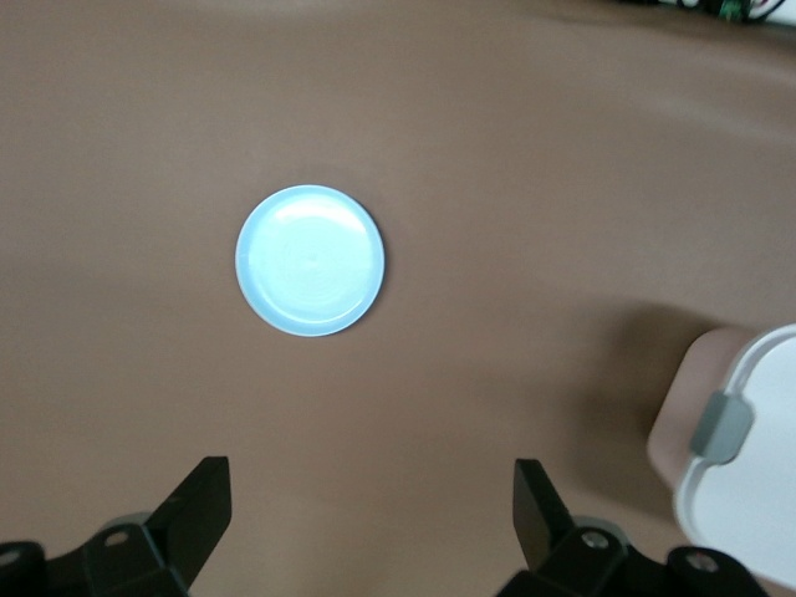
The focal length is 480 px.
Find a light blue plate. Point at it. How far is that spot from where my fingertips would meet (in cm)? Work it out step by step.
Where the fingertips would meet: pixel (371, 486), depth ≈ 16.4 cm
Light blue plate: pixel (311, 249), depth ≈ 60.0 cm
Ahead = object depth − fingertip depth = 60.0 − 16.4 = 43.6 cm
Right of the fingertips ≈ -10.2 cm
Down from the fingertips ≈ -13.0 cm
Total distance = √(ahead² + right² + down²) = √(43.6² + (-10.2)² + (-13.0)²) = 46.6 cm
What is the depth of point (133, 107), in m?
0.606
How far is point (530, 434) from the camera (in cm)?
60.9
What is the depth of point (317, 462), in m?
0.637
